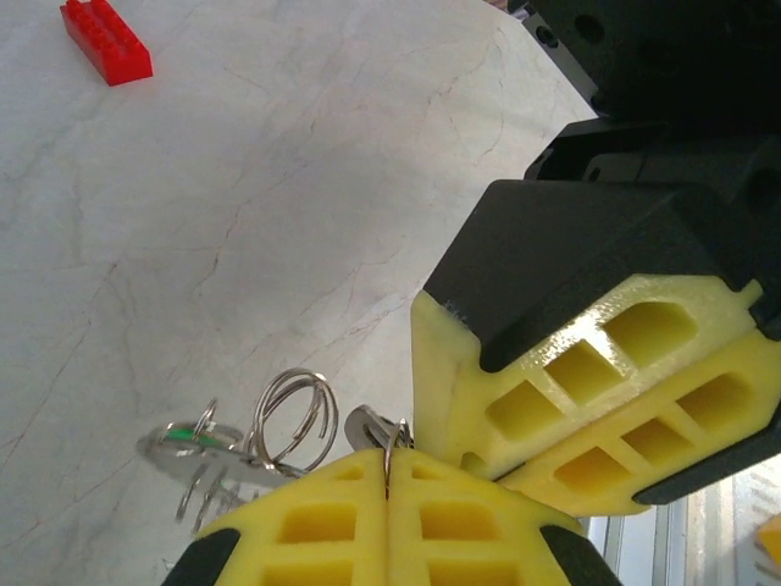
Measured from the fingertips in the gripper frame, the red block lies 20 cm to the left, 9 cm up and 30 cm forward.
